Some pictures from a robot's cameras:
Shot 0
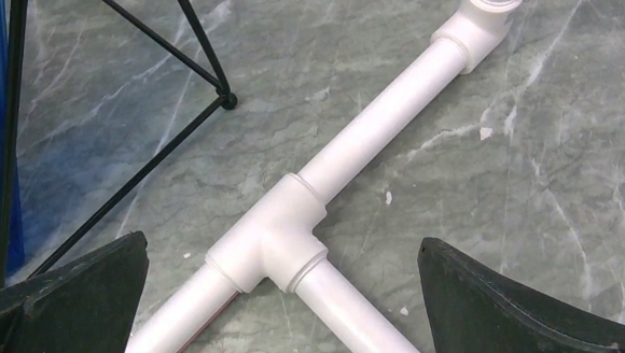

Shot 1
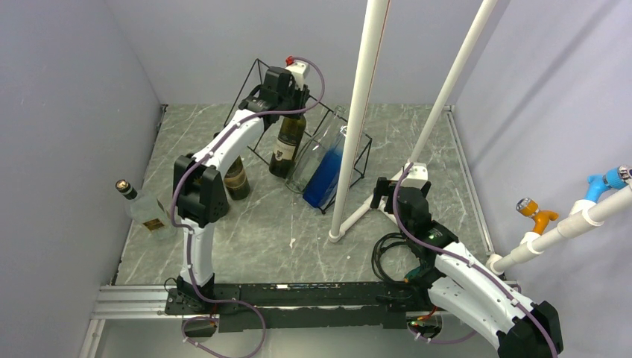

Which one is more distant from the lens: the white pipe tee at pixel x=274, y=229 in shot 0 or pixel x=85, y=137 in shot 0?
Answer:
pixel x=85, y=137 in shot 0
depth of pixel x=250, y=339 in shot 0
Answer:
26.7cm
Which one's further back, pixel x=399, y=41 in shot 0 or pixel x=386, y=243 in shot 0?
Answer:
pixel x=399, y=41 in shot 0
